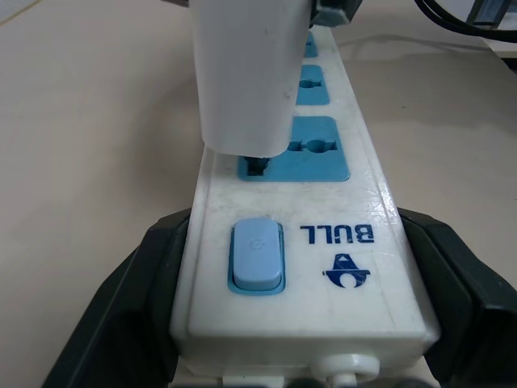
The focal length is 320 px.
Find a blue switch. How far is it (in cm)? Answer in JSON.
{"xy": [255, 274], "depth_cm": 6.9}
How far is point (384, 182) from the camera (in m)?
0.09
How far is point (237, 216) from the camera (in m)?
0.08
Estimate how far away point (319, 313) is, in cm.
6.6
